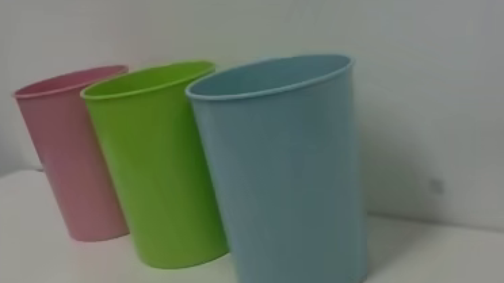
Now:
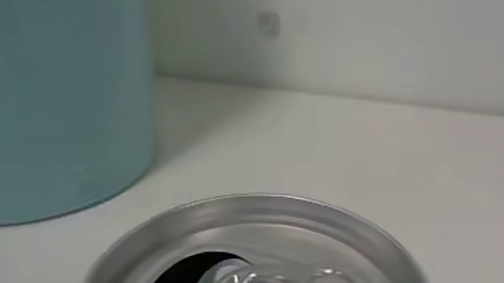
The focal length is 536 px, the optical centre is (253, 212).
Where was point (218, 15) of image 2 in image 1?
[408, 182]
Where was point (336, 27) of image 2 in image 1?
[484, 190]
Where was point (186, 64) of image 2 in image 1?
[388, 208]
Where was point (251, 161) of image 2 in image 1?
[426, 275]
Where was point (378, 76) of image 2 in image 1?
out of view
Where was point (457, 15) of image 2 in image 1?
out of view
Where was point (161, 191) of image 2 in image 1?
out of view
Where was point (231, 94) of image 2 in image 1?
[416, 228]
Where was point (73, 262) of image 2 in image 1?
out of view
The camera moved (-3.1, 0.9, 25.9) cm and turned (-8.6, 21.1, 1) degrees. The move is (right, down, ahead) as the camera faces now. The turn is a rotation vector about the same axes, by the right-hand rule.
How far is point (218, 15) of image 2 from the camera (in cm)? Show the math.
Same point in image 1: (408, 182)
Lens distortion: small
With the camera's turn undone = (408, 182) rotated by (8.6, -21.1, -1) degrees = (206, 101)
Shift in y = 101 - 15 = 86 px
Pixels from centre = 101 - 212 = -111 px
Depth = (focal length * move down - pixels from centre * move ahead) / shift = (536 * 0.9 - (-111) * 25.9) / 86 = (482.4 - (-2874.9)) / 86 = 3357.3 / 86 = 39.0 cm
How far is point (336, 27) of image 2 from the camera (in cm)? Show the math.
Same point in image 1: (484, 190)
Lens distortion: small
With the camera's turn undone = (484, 190) rotated by (8.6, -21.1, -1) degrees = (274, 110)
Shift in y = 110 - 27 = 83 px
Pixels from centre = 110 - 212 = -102 px
Depth = (focal length * move down - pixels from centre * move ahead) / shift = (536 * 0.9 - (-102) * 25.9) / 83 = (482.4 - (-2641.8)) / 83 = 3124.2 / 83 = 37.6 cm
